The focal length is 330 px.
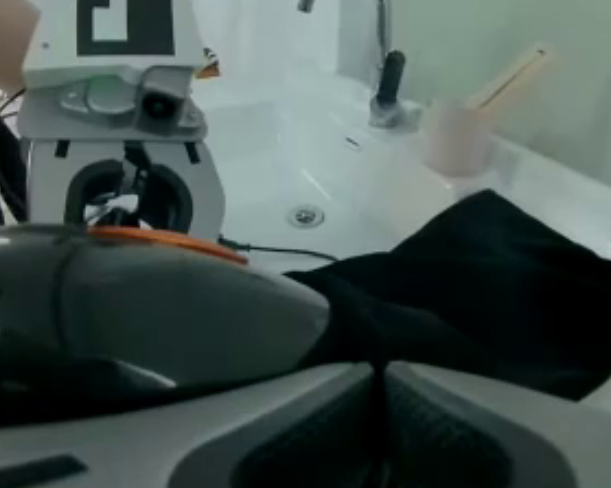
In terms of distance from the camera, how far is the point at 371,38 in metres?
0.656

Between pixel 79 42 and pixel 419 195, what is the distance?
39.5 cm

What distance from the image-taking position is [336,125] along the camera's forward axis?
56.7 centimetres

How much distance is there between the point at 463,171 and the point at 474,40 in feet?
0.957

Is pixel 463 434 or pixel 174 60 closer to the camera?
pixel 463 434

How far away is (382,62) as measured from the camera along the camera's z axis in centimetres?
43.0

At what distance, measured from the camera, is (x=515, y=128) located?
1.483ft

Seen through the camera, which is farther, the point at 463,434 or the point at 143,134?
the point at 143,134

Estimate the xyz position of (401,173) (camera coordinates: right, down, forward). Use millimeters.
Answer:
(136, -99, 448)

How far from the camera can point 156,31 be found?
0.150 m

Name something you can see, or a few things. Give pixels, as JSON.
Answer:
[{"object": "black cloth", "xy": [511, 281]}]

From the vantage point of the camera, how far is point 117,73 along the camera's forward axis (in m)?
0.151

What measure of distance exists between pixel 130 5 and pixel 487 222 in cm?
33.8

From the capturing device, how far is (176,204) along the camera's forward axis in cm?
19.0

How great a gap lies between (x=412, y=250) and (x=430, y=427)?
23.4 cm

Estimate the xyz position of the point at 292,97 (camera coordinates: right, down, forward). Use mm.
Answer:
(-37, -321, 690)

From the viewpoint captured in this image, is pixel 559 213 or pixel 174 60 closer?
pixel 174 60

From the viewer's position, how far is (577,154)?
14.97 inches
